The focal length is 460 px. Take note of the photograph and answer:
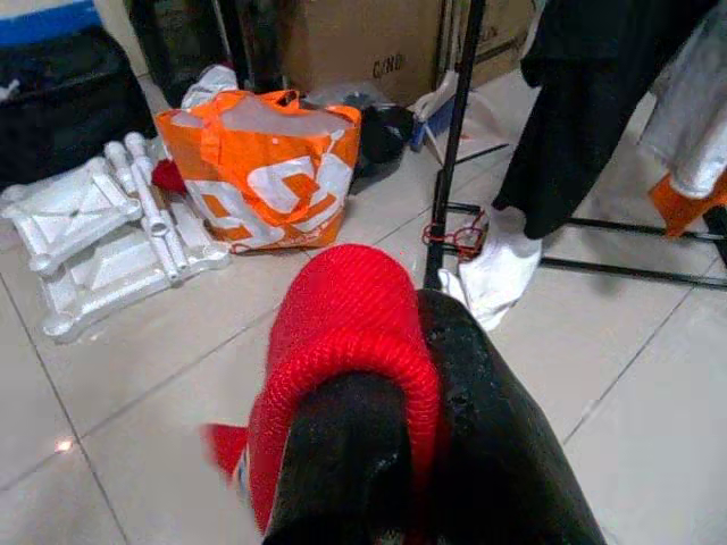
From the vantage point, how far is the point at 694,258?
993mm

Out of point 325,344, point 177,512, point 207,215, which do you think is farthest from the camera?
point 207,215

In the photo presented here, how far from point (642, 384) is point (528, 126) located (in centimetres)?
50.4

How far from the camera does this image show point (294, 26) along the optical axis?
1.020 meters

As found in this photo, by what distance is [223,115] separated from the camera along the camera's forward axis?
895 millimetres

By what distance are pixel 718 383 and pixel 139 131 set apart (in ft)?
4.738

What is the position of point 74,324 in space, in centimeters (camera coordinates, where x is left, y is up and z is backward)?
(58.0, -11.2, -91.6)

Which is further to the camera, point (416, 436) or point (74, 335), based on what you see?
point (74, 335)

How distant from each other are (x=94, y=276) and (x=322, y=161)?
57.8cm

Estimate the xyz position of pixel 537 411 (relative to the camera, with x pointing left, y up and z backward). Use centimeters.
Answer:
(-2.4, -2.0, -6.2)

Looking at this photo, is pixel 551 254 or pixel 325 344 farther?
pixel 551 254

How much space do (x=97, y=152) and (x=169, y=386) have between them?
71.2 cm

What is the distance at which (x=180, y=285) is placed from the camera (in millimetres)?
992

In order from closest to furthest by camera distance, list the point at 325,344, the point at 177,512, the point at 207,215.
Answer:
1. the point at 325,344
2. the point at 177,512
3. the point at 207,215

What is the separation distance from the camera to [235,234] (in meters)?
0.978

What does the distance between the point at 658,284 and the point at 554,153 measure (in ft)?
1.440

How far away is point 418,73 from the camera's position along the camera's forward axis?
4.129 feet

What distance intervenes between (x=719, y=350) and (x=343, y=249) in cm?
103.8

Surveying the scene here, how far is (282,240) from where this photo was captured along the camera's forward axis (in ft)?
3.209

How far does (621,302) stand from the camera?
0.927 m

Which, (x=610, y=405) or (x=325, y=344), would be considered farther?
(x=610, y=405)

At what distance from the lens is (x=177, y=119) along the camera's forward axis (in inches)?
34.70

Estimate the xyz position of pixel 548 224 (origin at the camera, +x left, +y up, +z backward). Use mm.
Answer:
(-328, 78, -813)
